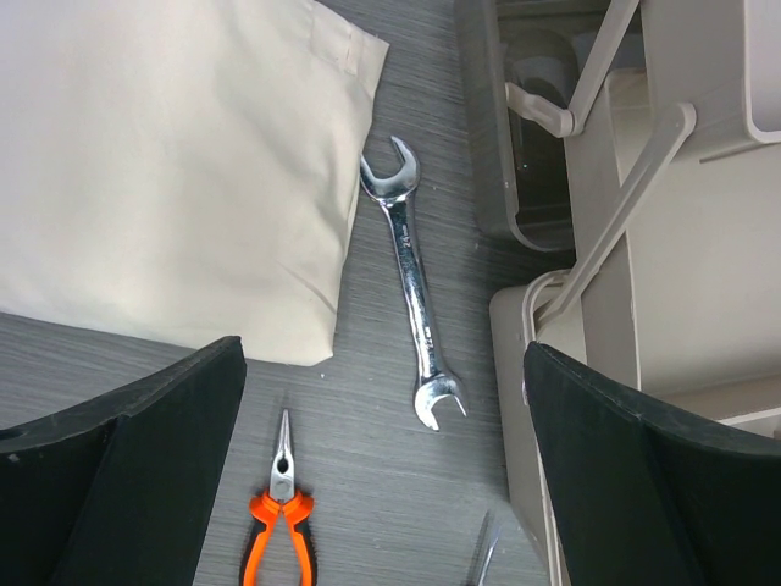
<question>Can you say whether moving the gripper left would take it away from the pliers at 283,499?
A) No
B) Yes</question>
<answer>A) No</answer>
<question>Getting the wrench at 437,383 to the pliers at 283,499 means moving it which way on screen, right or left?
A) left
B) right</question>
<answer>A) left</answer>
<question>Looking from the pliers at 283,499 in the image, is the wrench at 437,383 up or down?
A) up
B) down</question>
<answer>A) up</answer>
